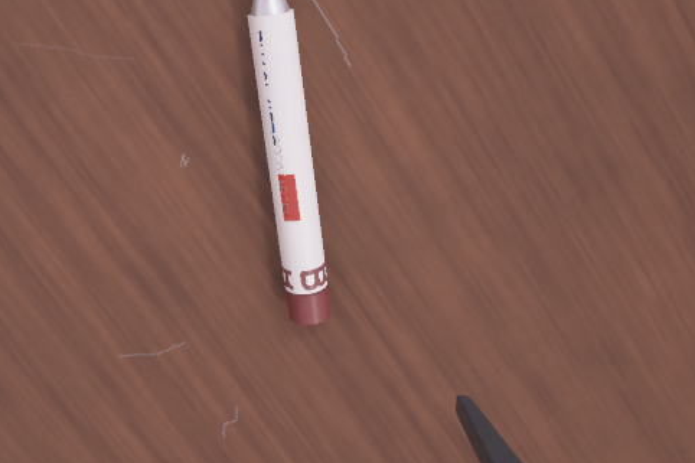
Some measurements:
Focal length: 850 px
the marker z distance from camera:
264 millimeters
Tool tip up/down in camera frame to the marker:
up
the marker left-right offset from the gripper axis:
20 millimeters to the right
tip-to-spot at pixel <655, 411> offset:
154 millimeters to the right, 78 millimeters down and 126 millimeters forward
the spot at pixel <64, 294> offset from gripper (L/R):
56 millimeters to the left
